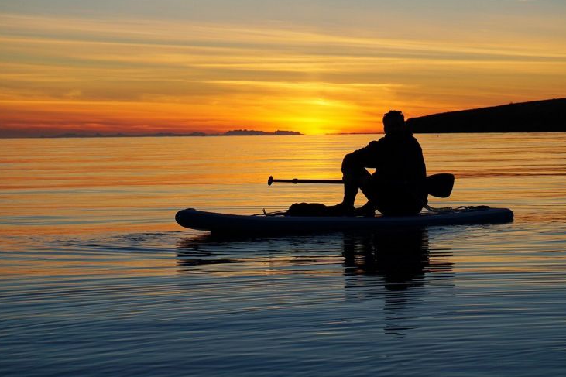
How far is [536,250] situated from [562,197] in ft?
39.7

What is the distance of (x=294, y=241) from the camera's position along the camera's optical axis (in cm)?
1714

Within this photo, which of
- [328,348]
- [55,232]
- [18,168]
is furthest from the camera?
[18,168]

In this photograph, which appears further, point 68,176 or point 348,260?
point 68,176

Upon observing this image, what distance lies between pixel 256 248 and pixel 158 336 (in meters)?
7.96

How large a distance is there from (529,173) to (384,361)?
3460 cm

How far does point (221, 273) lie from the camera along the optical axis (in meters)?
13.2

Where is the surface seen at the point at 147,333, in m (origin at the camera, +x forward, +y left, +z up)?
(8.79, 1.40, -1.50)

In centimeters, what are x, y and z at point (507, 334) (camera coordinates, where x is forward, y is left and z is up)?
(826, -221, -144)

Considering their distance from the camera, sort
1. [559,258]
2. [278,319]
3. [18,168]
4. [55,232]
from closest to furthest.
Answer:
[278,319], [559,258], [55,232], [18,168]

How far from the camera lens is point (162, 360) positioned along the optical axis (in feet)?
24.9

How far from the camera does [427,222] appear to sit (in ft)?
61.0

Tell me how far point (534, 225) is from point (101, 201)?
15.0 metres

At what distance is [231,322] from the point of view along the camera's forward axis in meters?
9.25

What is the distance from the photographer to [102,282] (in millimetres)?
12468

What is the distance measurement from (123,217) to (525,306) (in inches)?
597

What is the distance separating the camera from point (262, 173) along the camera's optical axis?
157 feet

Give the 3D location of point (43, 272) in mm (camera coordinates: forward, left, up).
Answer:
(13591, 3824, -1348)

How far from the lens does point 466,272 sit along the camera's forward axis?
12.5 m

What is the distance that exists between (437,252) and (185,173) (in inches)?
1392

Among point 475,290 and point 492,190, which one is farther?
point 492,190

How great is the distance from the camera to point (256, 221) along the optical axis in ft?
59.7

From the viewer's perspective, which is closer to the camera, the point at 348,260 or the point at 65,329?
the point at 65,329
